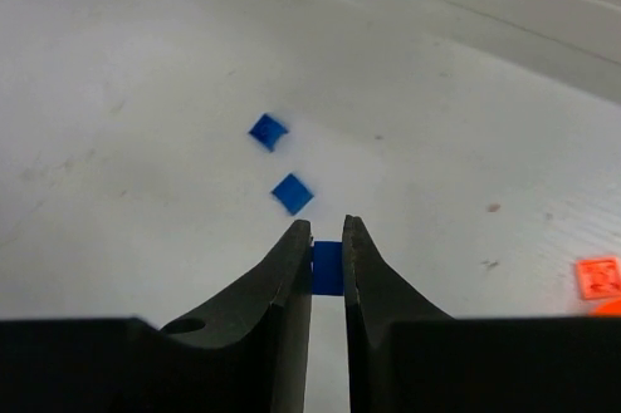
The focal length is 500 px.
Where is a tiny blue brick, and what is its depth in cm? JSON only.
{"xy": [292, 193], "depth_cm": 26.5}
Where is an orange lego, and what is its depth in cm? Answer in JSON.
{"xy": [600, 275], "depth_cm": 21.2}
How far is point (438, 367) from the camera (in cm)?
3.2
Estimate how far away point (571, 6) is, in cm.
22.0
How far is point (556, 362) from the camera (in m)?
0.032
